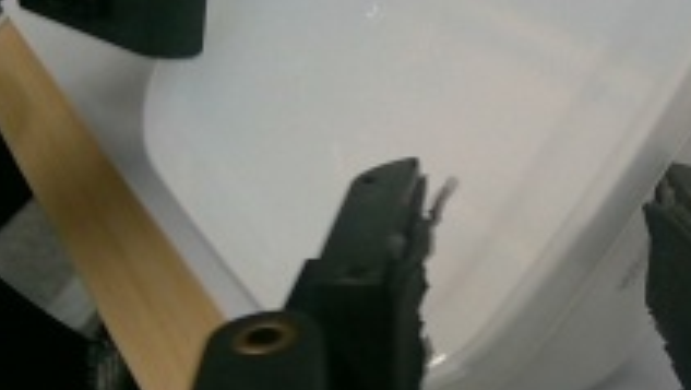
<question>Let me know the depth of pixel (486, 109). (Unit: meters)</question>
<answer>0.108 meters</answer>
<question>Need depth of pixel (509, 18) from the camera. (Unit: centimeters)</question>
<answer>11.0 centimeters</answer>
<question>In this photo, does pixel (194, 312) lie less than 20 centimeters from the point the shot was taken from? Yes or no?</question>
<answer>no</answer>
